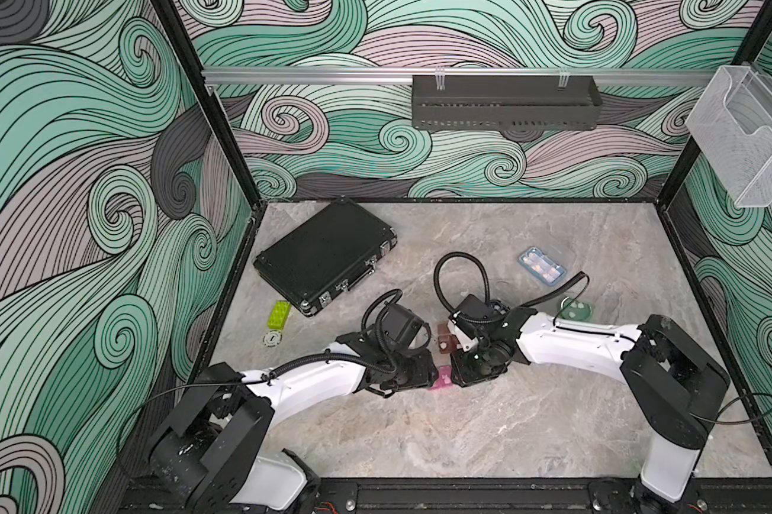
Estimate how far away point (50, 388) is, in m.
0.626
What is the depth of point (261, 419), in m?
0.432
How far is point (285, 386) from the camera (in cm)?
49.6
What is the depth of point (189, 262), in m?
0.971
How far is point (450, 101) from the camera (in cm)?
97.1
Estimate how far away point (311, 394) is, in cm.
53.5
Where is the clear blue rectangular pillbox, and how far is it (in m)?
(546, 268), 1.079 m
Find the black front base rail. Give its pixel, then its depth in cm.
(734, 503), 76.4 cm
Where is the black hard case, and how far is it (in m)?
(313, 263), 1.023 m
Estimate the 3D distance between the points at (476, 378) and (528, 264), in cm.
38.4
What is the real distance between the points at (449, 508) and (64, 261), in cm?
74.0
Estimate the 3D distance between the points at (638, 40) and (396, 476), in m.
1.011
